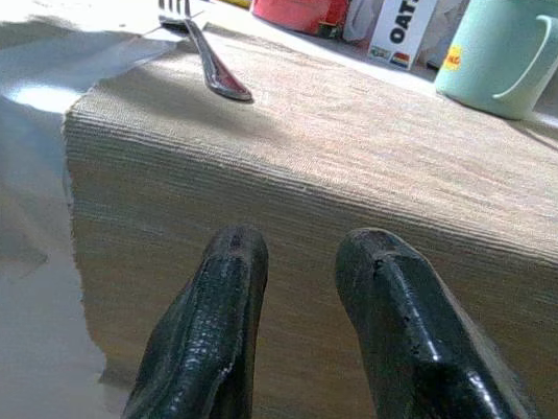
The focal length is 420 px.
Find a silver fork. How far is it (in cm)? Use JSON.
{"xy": [219, 78], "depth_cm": 21.1}
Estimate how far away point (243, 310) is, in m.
0.065
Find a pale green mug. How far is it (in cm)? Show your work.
Position in the image: (515, 35)
Edges: (458, 28), (555, 68)
Size in the image = √((555 − 458)² + (68 − 28)²) = 105 px
Actual size ≈ 8.3 cm
Distance = focal length × actual size / size in the image = 420 × 8.3 / 105 = 33.2 cm
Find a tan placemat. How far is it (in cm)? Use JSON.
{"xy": [337, 152], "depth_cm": 17.3}
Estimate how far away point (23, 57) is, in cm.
17.2
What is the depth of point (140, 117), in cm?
15.0
